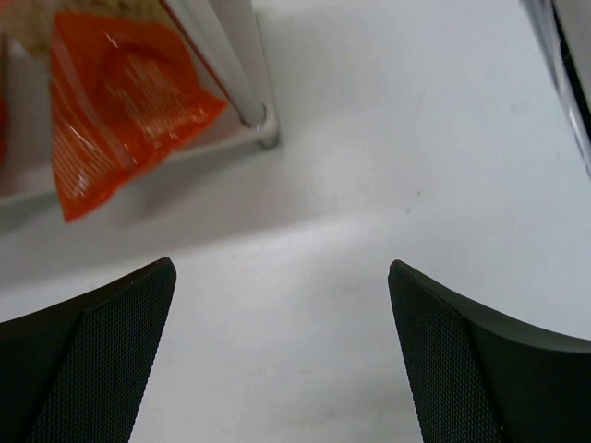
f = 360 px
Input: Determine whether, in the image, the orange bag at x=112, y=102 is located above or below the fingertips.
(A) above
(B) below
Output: A
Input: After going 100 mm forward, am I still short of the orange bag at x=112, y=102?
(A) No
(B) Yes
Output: B
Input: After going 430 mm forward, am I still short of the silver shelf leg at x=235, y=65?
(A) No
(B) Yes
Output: A
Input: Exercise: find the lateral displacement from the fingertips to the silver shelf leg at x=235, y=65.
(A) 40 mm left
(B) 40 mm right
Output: A
